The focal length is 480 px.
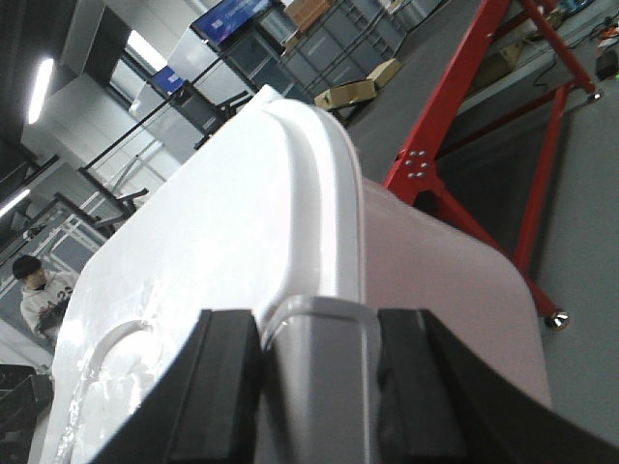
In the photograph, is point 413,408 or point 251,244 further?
point 251,244

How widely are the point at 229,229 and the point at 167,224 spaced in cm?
6.7

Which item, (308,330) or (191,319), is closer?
(308,330)

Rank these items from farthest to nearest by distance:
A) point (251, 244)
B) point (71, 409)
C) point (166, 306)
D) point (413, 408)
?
point (71, 409) → point (166, 306) → point (251, 244) → point (413, 408)

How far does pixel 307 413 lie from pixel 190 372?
0.023 meters

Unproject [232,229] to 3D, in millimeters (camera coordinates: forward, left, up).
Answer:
(162, 26, -5)

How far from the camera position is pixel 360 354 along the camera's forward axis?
99mm

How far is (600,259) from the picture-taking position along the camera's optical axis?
4.477 feet

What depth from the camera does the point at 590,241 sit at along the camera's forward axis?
143.9 centimetres

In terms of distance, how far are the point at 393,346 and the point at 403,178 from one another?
958 millimetres

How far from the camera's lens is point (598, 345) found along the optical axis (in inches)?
46.79

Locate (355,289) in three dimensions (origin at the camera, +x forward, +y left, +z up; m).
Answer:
(0.125, -0.012, -0.019)

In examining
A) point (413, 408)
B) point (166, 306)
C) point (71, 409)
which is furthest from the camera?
point (71, 409)

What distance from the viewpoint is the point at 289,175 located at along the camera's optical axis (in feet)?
0.479

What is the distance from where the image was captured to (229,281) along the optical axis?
146mm

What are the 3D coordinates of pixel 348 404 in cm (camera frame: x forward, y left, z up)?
(9.3, -0.8, -3.6)

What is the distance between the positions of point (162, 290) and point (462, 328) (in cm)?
12.6

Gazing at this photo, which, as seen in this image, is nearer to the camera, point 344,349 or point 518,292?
point 344,349

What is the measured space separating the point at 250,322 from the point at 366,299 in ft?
0.156

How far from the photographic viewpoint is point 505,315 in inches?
9.06

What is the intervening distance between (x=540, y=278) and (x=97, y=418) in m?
1.501

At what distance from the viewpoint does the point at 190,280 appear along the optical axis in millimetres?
172

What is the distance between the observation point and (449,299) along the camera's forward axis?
0.197 m
